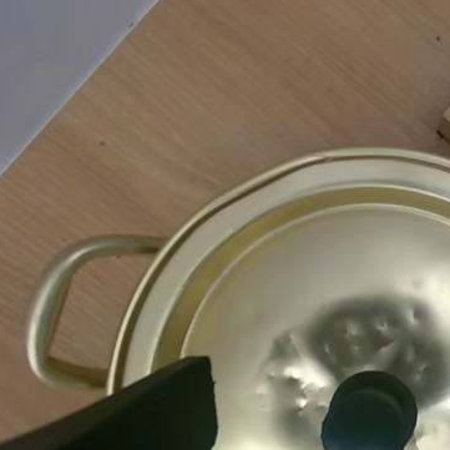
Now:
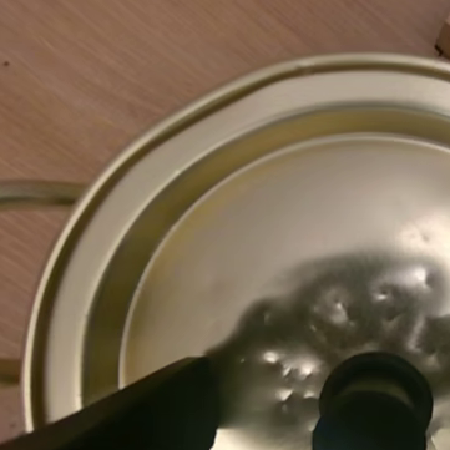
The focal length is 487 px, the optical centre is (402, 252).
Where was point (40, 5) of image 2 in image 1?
[133, 101]
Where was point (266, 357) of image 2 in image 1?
[289, 372]
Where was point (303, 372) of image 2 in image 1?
[317, 385]
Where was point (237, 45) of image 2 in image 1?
[279, 130]
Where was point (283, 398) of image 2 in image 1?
[300, 405]
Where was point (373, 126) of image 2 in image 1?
[378, 199]
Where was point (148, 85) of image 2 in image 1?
[208, 160]
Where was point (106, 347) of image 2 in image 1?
[169, 360]
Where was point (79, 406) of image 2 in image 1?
hidden
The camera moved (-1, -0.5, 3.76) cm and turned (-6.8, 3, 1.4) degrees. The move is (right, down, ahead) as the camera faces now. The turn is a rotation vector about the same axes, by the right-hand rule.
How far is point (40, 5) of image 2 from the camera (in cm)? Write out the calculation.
In image 1: (133, 101)
Lens distortion: too large to triangulate
Depth by eye ≈ 18.1 cm
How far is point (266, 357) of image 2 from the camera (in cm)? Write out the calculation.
In image 1: (289, 372)
Lens distortion: small
Without the rotation = (289, 372) rotated by (6.8, -3, -1.4) degrees = (267, 316)
Disparity in y = 316 − 357 = -41 px
Pixels from centre = 316 − 252 = 64 px
Depth = (focal length × move down − pixels from centre × move ahead) / disparity = (487 × (-0.5) − 64 × 3.76) / (-41) = (-243.5 − 240.64) / (-41) = -484.14 / (-41) = 11.8 cm
